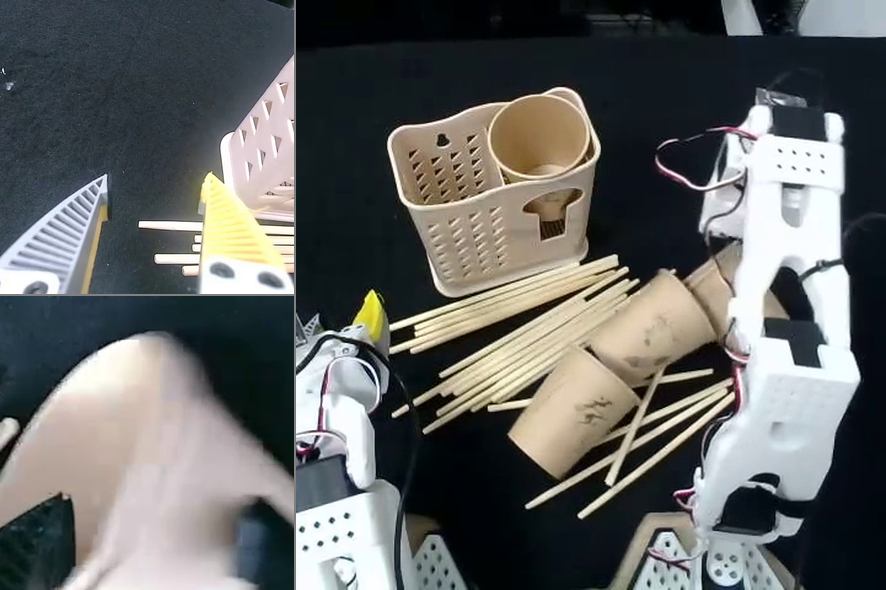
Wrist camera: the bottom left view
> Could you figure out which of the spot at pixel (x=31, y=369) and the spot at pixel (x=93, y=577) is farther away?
spot at pixel (x=31, y=369)
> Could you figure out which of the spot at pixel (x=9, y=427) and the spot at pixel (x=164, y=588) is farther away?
spot at pixel (x=9, y=427)
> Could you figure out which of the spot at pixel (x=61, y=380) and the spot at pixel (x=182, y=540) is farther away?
spot at pixel (x=61, y=380)
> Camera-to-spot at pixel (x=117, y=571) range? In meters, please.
0.130
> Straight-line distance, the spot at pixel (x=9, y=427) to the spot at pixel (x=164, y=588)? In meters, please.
0.070
